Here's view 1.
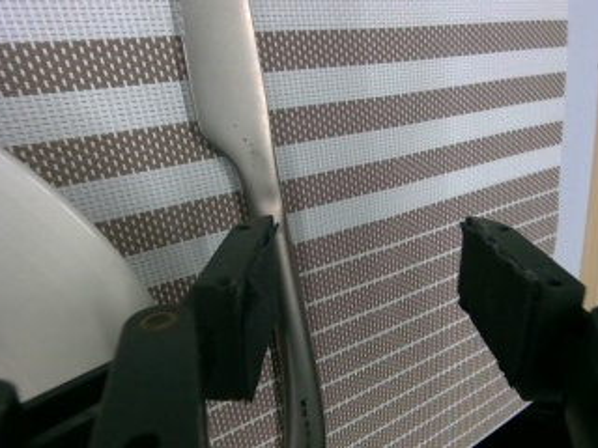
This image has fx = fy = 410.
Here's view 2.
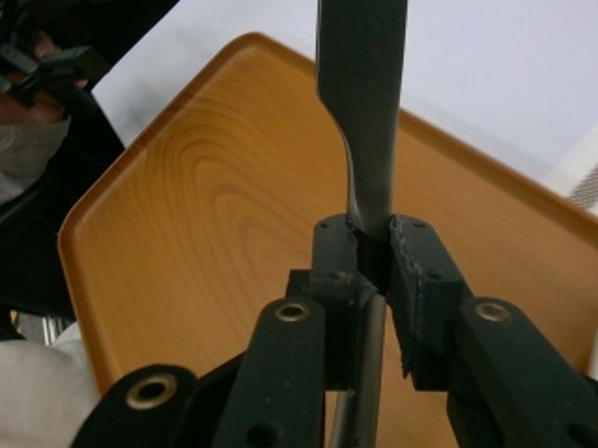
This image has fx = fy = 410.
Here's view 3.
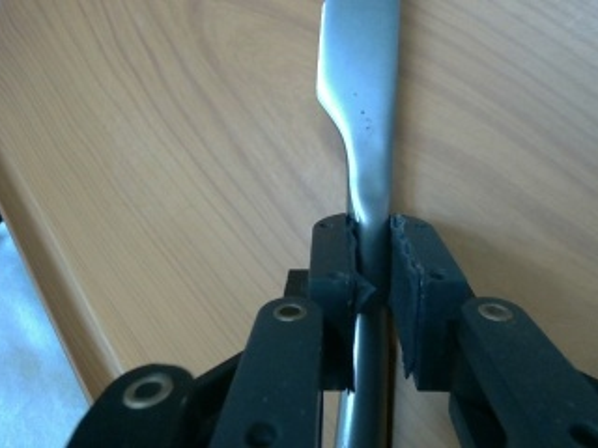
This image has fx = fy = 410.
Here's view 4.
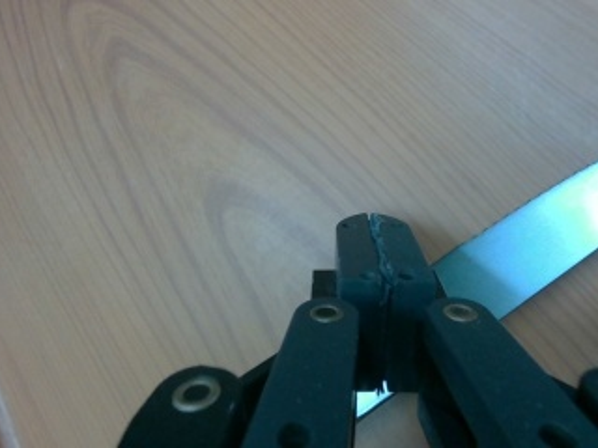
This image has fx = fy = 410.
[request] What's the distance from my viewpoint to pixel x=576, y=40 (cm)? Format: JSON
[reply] {"estimate_cm": 9.5}
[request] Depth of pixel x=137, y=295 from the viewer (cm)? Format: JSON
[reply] {"estimate_cm": 15.1}
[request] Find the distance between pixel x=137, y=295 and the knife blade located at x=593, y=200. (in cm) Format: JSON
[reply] {"estimate_cm": 14.2}
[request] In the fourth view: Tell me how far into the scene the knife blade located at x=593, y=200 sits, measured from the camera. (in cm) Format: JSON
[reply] {"estimate_cm": 7.4}
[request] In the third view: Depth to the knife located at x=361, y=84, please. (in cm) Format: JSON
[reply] {"estimate_cm": 9.6}
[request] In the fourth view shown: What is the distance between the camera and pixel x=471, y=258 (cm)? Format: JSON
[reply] {"estimate_cm": 8.3}
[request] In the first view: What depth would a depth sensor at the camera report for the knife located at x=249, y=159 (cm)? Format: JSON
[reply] {"estimate_cm": 12.2}
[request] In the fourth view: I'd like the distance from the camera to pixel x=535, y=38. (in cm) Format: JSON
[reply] {"estimate_cm": 9.9}
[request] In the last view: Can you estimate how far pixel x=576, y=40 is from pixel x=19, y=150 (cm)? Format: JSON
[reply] {"estimate_cm": 22.4}
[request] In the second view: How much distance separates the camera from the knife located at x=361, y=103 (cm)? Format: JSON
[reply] {"estimate_cm": 8.0}
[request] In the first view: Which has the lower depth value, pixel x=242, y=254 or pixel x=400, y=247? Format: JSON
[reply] {"estimate": "pixel x=242, y=254"}
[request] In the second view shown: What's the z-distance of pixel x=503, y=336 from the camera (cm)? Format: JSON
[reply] {"estimate_cm": 5.9}
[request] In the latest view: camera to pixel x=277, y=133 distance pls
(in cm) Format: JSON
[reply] {"estimate_cm": 13.2}
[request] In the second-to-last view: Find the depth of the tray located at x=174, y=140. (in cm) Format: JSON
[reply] {"estimate_cm": 16.5}
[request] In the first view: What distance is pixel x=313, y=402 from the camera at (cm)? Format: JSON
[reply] {"estimate_cm": 15.0}
